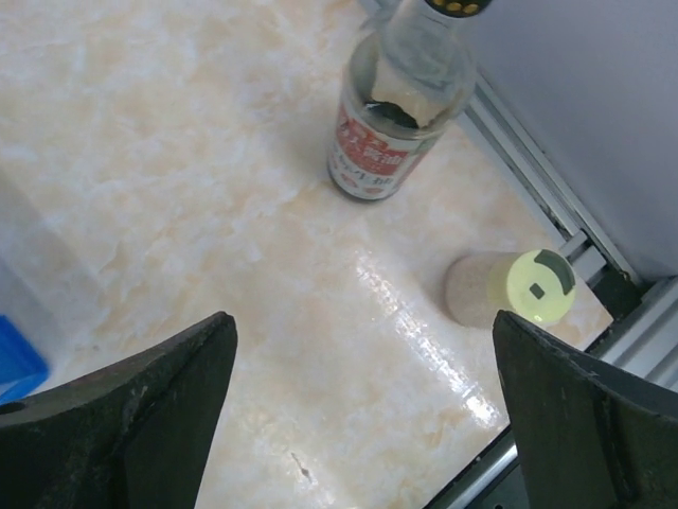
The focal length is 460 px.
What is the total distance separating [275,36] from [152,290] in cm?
23.1

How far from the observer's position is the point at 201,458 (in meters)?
0.122

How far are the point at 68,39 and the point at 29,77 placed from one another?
0.139 feet

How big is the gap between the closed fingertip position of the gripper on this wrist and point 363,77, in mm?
129

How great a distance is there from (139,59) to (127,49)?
0.041ft

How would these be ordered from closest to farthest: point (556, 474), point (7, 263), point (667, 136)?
1. point (556, 474)
2. point (667, 136)
3. point (7, 263)

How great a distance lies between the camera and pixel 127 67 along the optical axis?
1.245 feet

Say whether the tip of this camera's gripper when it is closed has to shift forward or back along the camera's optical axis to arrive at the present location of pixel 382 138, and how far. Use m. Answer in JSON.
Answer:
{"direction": "forward", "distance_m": 0.087}

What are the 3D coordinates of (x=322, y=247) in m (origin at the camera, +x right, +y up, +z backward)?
(-0.012, 0.006, -0.376)

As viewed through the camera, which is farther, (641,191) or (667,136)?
(641,191)

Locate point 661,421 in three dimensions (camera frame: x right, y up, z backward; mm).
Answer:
(46, -24, -62)

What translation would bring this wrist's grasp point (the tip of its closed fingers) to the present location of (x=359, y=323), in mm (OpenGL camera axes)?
(9, -35, -222)

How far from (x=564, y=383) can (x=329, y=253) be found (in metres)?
0.290

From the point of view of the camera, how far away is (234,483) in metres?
0.350

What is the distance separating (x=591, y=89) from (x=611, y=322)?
202 millimetres

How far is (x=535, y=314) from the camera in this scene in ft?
0.891

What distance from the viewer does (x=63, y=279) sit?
0.358 m

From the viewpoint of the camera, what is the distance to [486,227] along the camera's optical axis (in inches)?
15.28

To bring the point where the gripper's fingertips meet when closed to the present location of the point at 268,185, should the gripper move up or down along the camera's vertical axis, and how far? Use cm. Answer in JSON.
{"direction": "up", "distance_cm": 7.8}

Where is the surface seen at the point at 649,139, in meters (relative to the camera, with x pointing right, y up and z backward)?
(0.241, 0.089, -0.334)

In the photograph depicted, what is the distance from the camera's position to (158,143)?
37.5 cm

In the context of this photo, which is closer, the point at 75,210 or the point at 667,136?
the point at 667,136

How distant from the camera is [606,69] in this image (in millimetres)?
328

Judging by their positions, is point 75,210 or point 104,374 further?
point 75,210

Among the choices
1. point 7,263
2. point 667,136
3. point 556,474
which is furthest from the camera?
point 7,263

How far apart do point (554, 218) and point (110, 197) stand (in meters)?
0.382

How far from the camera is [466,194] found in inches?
15.37
